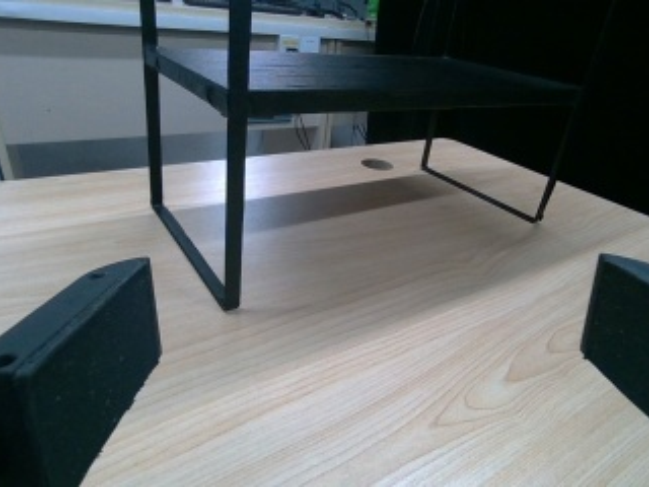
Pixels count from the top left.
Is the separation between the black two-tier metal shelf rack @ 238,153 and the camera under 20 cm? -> No.
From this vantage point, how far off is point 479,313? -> 44.3 cm.
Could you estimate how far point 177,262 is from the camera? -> 46.6 cm.
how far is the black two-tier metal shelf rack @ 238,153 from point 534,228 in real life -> 49.2 cm.
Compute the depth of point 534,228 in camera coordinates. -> 65.2 cm.
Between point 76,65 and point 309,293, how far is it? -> 143.2 cm.
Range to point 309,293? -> 44.5 cm.
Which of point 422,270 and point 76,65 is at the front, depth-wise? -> Point 422,270.
